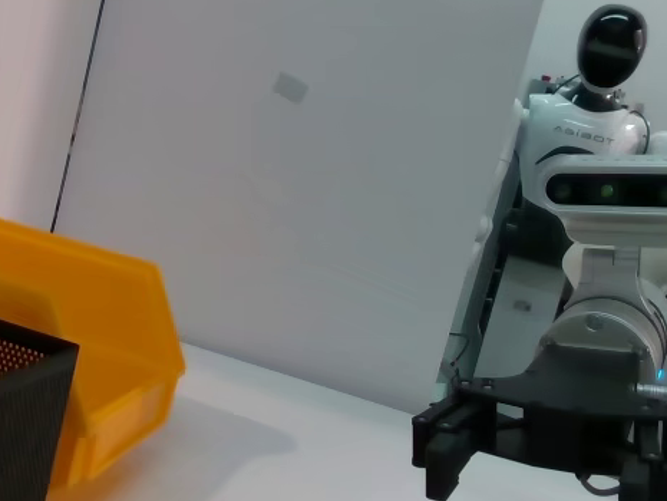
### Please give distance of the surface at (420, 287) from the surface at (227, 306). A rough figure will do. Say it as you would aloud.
Nineteen centimetres.

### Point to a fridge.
Not in this picture.

